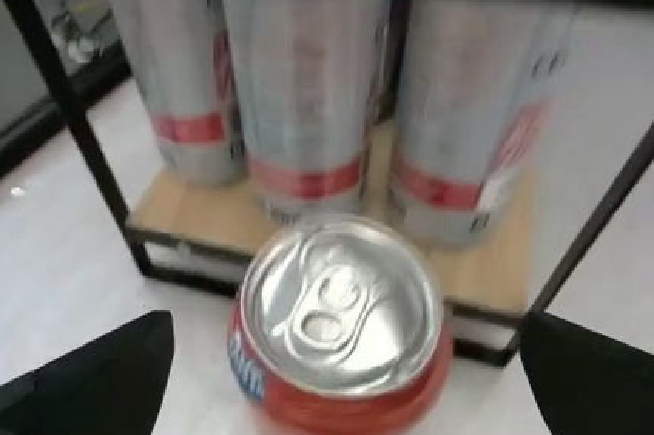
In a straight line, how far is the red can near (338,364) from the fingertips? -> The red can near (338,364) is located 0.014 meters from the end effector's fingertips.
